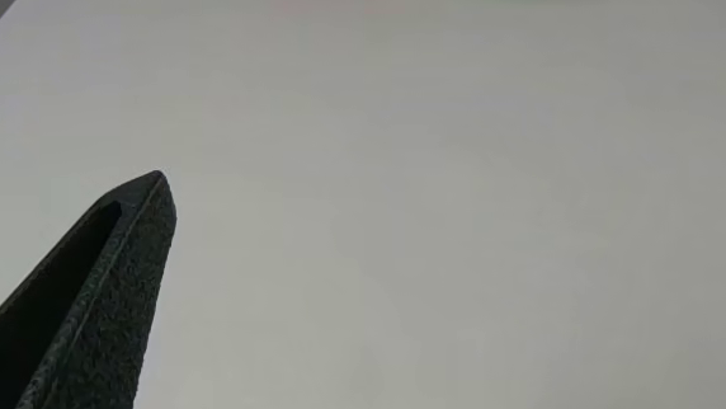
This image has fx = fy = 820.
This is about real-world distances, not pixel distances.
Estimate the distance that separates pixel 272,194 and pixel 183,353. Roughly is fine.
9 centimetres.
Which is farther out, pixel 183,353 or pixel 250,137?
Pixel 250,137.
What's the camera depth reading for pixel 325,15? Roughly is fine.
47 centimetres.
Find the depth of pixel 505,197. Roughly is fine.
34 centimetres.
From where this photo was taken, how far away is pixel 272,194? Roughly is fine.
35 centimetres.
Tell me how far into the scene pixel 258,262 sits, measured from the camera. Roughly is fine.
32 centimetres.
